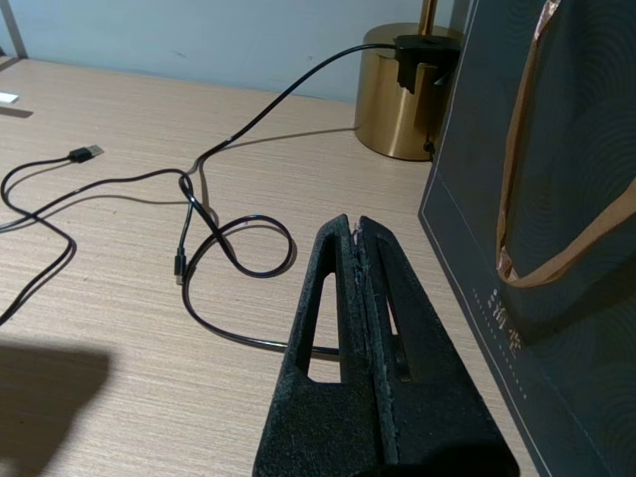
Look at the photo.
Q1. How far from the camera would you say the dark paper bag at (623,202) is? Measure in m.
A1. 0.172m

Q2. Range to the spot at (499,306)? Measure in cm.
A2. 31.8cm

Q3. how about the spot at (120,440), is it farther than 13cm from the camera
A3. yes

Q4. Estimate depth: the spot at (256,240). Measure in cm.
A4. 41.1cm

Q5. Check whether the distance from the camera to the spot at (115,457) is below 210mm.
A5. no

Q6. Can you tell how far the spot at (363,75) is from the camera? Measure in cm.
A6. 51.2cm

